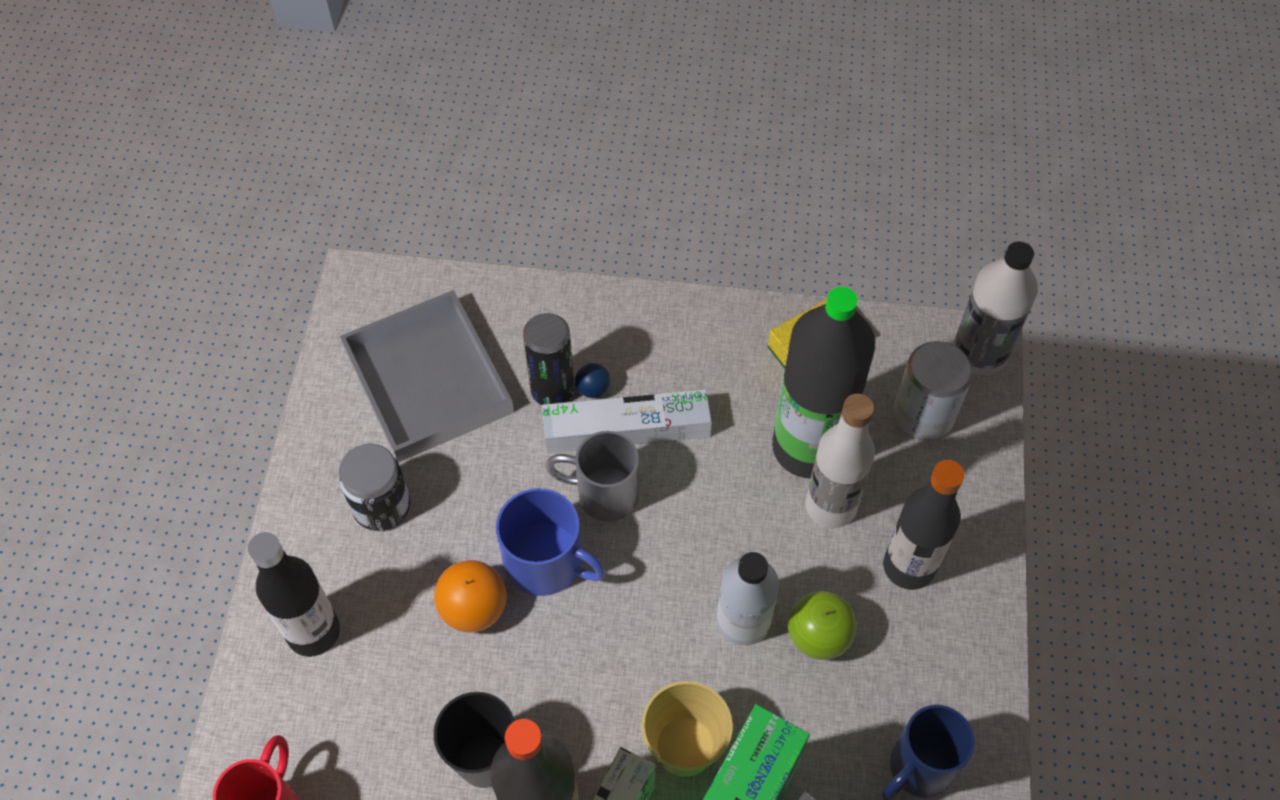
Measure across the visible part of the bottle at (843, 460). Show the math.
True size ≈ 5.8 cm
Opposite edges: (817, 454), (870, 467)
Size in pixels = √((870 - 817)² + (467 - 454)²) = 55 px
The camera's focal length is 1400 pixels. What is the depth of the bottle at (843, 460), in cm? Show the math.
Depth = focal length × true size / size in pixels = 1400 × 5.8 / 55 = 147.6 cm
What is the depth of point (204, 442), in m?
2.665
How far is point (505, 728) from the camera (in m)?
1.431
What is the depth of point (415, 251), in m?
2.883
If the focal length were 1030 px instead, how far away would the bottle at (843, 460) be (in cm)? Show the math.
Depth = focal length × true size / size in pixels = 1030 × 5.8 / 55 = 108.6 cm
